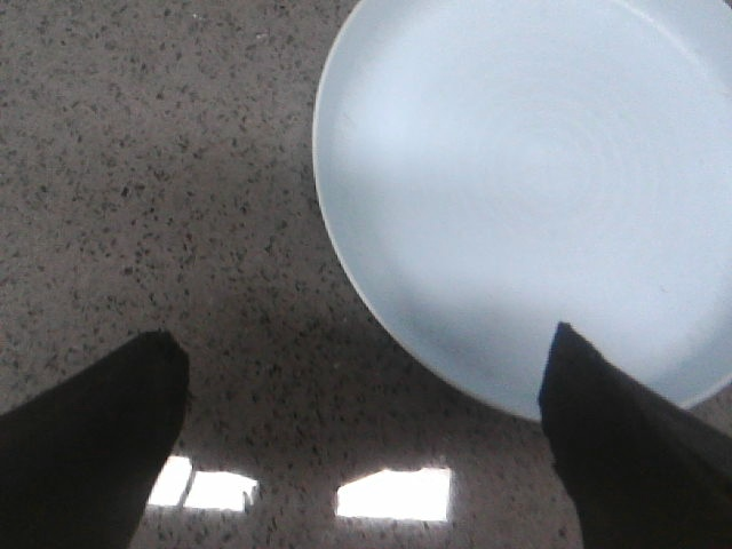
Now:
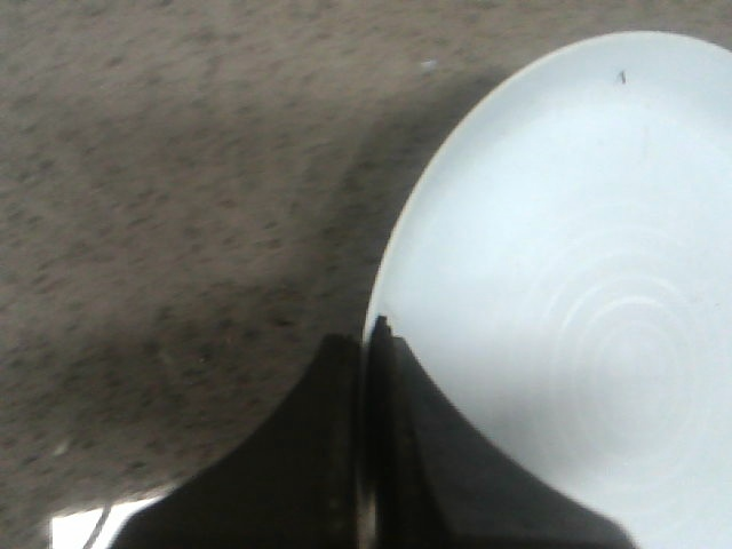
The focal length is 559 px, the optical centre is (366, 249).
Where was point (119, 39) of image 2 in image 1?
out of view
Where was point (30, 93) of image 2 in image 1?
out of view
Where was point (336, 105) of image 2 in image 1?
out of view
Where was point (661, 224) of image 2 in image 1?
out of view
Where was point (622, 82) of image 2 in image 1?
out of view
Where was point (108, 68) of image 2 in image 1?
out of view
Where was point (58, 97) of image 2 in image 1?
out of view
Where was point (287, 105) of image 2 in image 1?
out of view
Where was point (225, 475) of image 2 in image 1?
on the gripper
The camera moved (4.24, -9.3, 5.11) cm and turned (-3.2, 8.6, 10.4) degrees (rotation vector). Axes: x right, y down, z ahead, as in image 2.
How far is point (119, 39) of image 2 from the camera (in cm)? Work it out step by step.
In image 1: out of view, so can't triangulate
Depth by eye ~ 18.0 cm
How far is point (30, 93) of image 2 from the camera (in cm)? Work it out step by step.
In image 1: out of view, so can't triangulate
Depth by eye ~ 17.2 cm
